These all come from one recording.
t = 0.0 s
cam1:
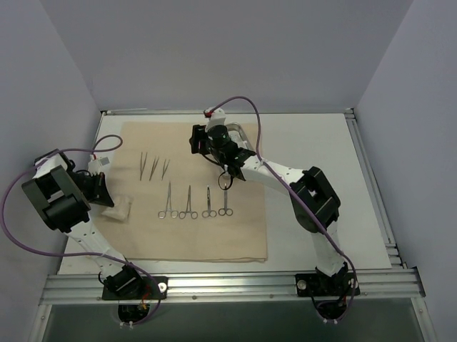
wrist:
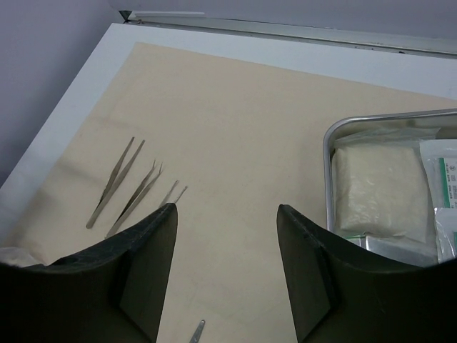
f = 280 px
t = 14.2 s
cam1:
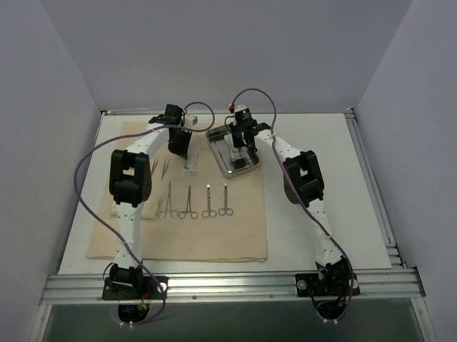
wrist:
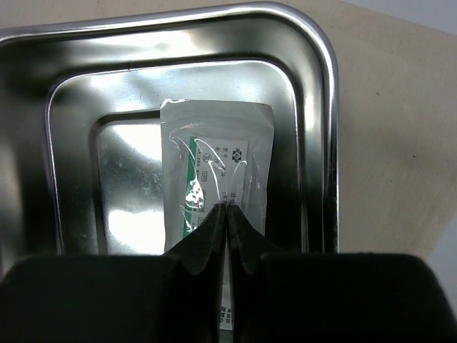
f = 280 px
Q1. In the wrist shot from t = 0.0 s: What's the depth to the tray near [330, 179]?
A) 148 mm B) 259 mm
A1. B) 259 mm

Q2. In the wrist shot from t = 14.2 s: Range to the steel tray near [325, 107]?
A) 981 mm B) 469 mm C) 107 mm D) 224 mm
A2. C) 107 mm

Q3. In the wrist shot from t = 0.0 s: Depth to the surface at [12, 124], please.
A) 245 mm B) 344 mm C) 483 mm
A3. C) 483 mm

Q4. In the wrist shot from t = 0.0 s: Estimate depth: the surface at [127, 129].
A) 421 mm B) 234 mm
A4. A) 421 mm

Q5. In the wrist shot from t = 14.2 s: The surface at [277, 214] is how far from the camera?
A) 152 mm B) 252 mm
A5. A) 152 mm

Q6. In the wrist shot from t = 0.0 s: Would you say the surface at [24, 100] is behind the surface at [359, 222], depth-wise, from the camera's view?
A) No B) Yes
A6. B) Yes

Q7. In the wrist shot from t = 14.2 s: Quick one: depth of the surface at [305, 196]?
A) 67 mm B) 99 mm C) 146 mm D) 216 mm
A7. C) 146 mm

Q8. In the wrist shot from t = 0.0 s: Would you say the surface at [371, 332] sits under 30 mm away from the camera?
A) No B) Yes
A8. A) No

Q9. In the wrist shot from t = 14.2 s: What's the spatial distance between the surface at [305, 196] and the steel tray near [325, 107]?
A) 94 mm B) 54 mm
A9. B) 54 mm

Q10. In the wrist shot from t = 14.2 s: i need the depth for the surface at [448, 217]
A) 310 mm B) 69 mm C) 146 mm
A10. C) 146 mm

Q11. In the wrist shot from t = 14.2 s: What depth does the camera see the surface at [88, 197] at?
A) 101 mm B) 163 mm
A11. B) 163 mm

